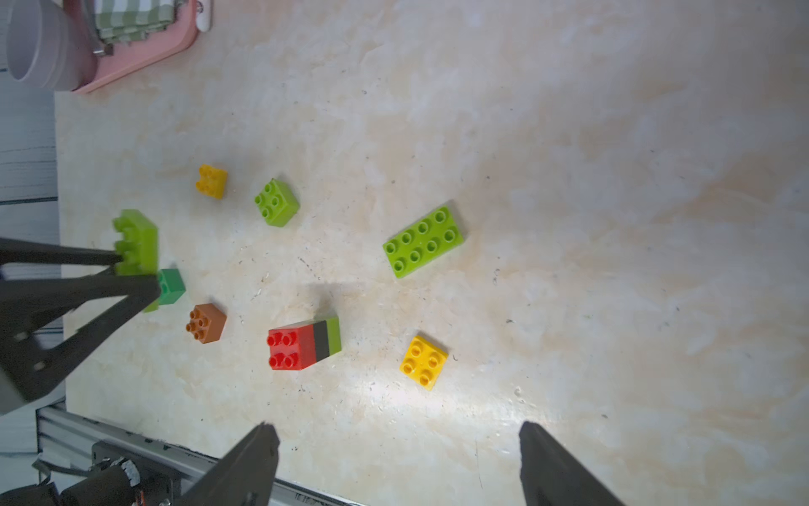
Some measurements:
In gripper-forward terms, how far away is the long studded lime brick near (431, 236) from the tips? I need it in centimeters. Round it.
approximately 16 cm

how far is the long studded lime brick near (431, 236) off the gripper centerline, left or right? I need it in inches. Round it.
right 1 in

